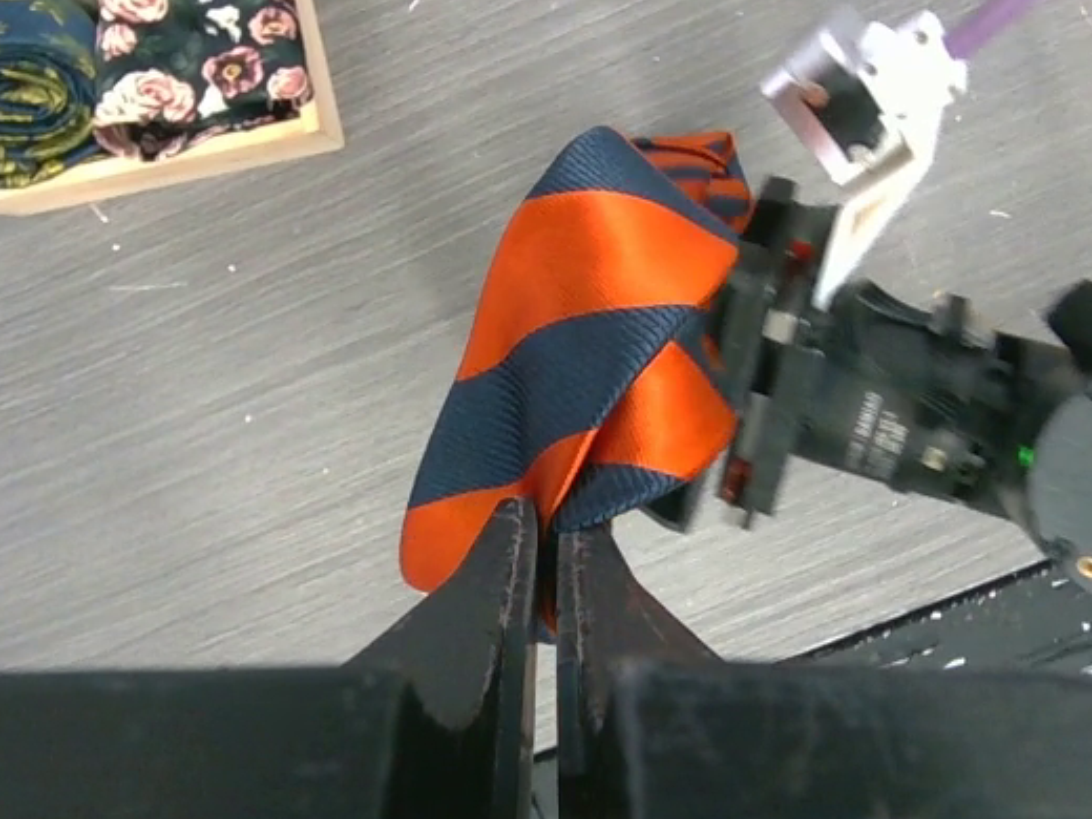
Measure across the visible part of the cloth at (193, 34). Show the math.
Real span ≈ 7.7 cm
Opposite edges: (100, 54), (297, 14)
Span in pixels = sqrt((297 - 100)^2 + (54 - 14)^2) = 201 px
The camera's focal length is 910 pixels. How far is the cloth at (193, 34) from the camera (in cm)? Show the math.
Depth = focal length * real span / span in pixels = 910 * 7.7 / 201 = 34.9 cm
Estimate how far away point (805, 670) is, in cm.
3.4
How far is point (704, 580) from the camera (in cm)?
46.3
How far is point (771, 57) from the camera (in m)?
0.427
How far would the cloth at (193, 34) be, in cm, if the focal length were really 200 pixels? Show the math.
Depth = focal length * real span / span in pixels = 200 * 7.7 / 201 = 7.7 cm
